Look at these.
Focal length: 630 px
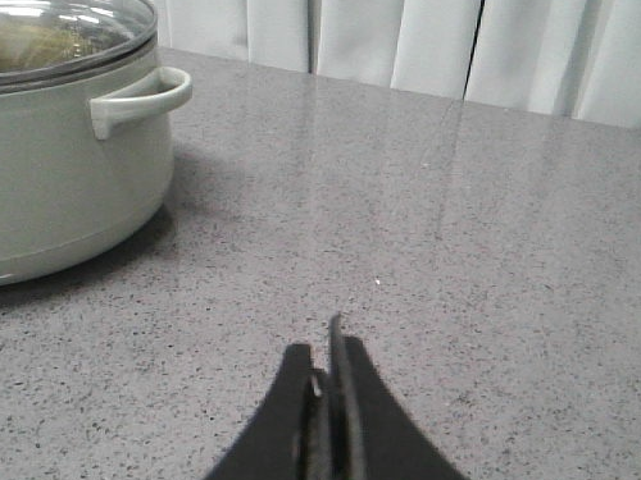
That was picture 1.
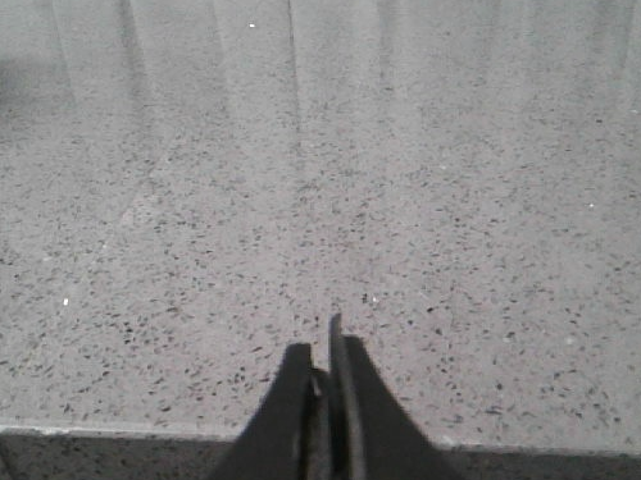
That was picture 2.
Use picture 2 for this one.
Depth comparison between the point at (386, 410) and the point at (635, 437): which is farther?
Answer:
The point at (635, 437).
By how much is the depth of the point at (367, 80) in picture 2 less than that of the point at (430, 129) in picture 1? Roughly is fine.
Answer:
250 millimeters.
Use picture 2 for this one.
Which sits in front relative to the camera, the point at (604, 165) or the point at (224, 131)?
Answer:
The point at (604, 165).
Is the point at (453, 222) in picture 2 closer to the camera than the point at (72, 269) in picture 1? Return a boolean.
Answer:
True
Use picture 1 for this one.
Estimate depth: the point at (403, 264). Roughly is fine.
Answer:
454 millimeters.
